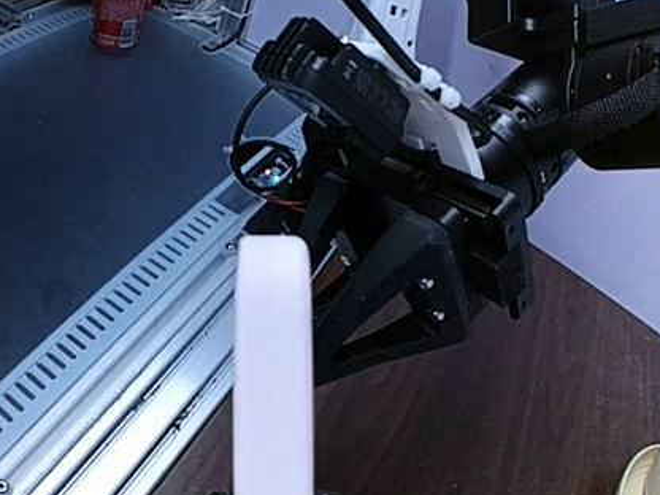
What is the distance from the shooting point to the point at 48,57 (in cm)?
55.5

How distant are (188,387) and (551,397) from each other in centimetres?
34.5

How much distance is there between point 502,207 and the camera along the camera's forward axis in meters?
0.188

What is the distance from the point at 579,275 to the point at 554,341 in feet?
0.645

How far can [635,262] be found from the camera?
0.653 m

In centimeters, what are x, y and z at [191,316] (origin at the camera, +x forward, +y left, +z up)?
(40.9, 10.8, -5.4)

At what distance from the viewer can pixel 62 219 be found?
419 mm

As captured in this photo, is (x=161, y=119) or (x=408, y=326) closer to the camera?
(x=408, y=326)

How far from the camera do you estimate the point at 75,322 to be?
365mm

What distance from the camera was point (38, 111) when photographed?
491 mm

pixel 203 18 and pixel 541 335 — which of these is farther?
pixel 203 18

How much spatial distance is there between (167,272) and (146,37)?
15.38 inches

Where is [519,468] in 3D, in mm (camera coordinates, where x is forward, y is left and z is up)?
(422, -167, -191)

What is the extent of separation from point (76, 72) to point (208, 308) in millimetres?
349

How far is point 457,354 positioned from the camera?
1.586ft

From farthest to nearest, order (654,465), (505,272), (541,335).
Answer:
1. (541,335)
2. (654,465)
3. (505,272)

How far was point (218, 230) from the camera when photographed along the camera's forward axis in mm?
476

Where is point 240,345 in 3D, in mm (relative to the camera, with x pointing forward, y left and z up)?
(78, 13, -14)

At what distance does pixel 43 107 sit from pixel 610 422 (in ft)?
2.239

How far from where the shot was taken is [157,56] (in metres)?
0.628

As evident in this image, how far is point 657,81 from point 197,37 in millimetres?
646

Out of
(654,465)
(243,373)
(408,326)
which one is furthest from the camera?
(654,465)

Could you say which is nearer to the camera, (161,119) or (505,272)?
(505,272)
